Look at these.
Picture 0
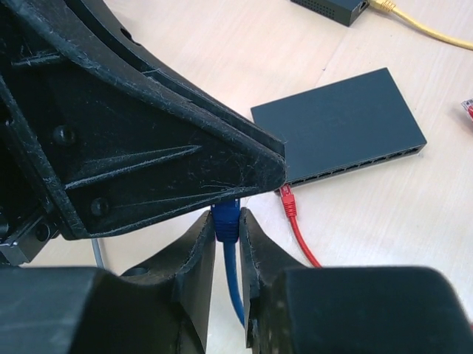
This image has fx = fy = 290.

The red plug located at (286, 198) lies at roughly 11.8 inches from the camera.
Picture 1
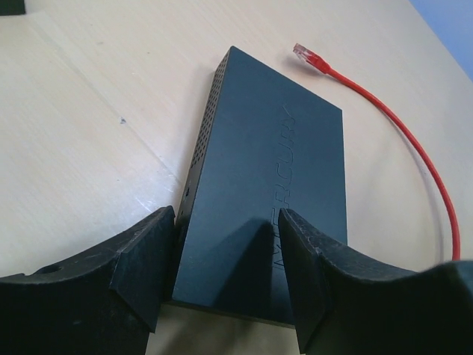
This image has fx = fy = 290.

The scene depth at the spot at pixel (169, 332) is 5.3 inches.
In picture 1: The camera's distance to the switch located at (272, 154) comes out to 6.7 inches.
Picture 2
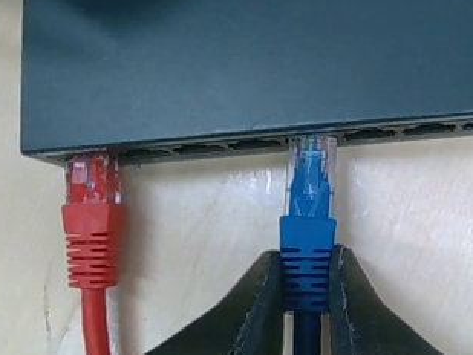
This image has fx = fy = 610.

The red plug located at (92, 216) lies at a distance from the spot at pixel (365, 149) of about 2.8 inches.
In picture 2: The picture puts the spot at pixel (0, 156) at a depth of 7.4 inches.
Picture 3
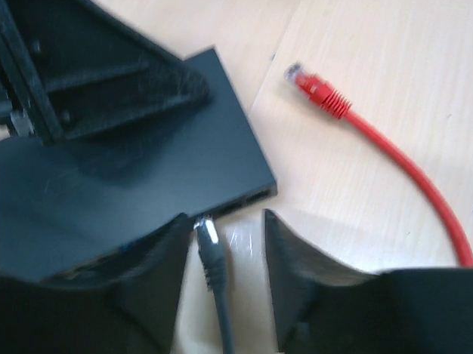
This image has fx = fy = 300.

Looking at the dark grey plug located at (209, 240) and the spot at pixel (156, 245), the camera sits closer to the spot at pixel (156, 245).
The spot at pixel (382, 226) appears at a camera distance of 6.4 inches.
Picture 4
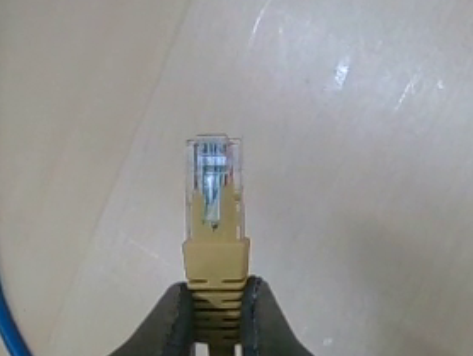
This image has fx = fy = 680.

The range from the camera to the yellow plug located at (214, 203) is 5.5 inches.
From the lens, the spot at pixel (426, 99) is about 8.0 inches away.
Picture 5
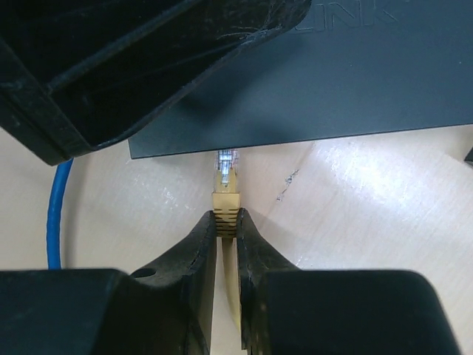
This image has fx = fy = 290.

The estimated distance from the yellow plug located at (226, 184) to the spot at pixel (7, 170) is 4.9 inches.
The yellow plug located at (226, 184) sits 5.5 inches from the camera.
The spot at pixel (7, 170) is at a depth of 6.2 inches.
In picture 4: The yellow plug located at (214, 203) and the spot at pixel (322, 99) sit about 3.5 inches from each other.
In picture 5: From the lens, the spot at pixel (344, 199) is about 6.1 inches away.
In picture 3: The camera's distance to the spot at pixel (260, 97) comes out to 8.0 inches.
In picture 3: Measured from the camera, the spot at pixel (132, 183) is 6.6 inches away.
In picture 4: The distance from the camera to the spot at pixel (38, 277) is 10.2 inches.
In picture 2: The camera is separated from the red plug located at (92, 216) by 6.1 inches.
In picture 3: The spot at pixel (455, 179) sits 6.5 inches from the camera.
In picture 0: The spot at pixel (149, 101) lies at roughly 3.6 inches from the camera.
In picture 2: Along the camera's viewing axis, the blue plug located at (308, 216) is 5.6 inches out.
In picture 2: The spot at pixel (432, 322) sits 5.8 inches from the camera.
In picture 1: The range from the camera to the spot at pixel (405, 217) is 10.4 inches.
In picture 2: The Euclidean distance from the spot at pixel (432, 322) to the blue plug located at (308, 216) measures 1.7 inches.
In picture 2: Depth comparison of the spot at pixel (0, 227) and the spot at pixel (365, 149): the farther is the spot at pixel (0, 227).
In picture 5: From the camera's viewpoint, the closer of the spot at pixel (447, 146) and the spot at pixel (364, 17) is the spot at pixel (364, 17).
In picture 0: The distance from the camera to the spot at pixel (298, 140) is 12.2 inches.
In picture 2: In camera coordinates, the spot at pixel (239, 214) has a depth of 6.5 inches.
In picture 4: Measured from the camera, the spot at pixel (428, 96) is 8.0 inches away.
